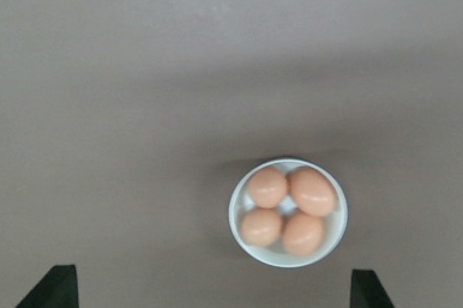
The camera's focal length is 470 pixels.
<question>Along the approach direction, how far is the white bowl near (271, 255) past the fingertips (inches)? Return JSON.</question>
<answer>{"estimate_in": 12}</answer>
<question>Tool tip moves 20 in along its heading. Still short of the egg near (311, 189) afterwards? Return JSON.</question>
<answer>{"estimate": false}</answer>
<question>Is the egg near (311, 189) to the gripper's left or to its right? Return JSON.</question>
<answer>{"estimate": "right"}</answer>
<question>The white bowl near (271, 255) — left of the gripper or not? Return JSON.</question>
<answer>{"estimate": false}</answer>
